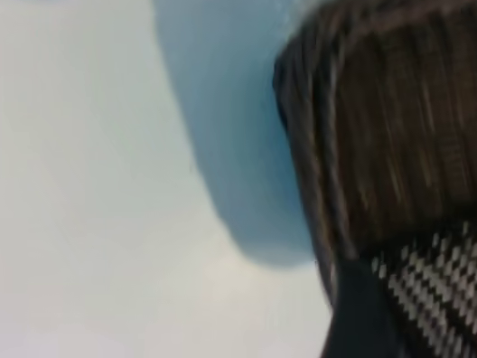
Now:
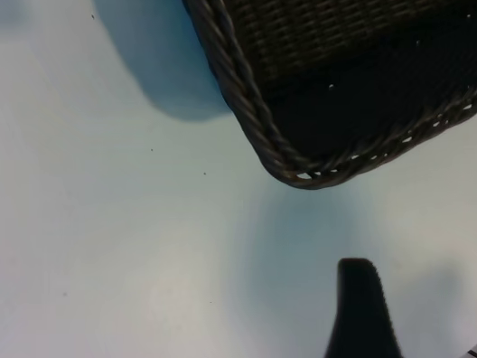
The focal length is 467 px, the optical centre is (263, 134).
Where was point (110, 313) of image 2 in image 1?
out of view
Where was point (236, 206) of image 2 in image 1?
out of view
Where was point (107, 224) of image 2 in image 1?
out of view
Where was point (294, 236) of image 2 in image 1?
out of view
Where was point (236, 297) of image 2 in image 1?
out of view
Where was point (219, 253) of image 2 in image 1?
out of view
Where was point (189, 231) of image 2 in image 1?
out of view
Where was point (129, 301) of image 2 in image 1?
out of view
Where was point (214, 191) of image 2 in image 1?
out of view
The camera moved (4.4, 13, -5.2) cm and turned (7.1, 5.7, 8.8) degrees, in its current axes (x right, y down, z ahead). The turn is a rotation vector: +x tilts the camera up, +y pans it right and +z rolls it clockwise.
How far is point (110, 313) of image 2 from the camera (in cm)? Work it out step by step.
Same point in image 1: out of view, so can't triangulate
Estimated depth: about 22.8 cm
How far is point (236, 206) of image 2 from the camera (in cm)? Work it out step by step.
Same point in image 1: out of view, so can't triangulate
Estimated depth: about 24.9 cm
